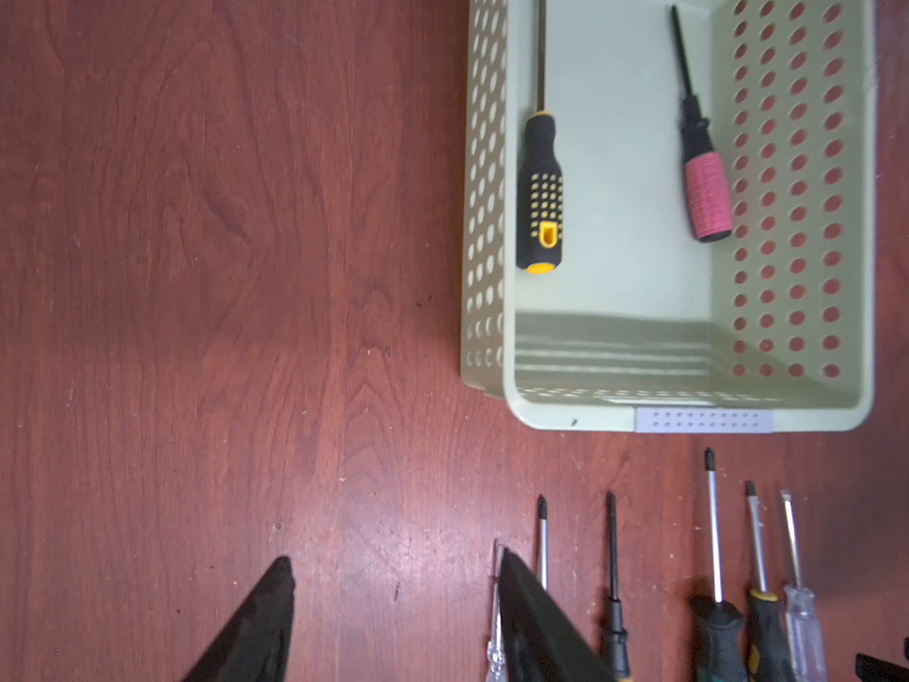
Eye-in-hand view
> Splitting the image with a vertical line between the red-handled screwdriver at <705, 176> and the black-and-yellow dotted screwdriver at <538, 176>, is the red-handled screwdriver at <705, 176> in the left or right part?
right
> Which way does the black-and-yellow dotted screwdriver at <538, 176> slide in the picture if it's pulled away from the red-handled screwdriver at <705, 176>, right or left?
left
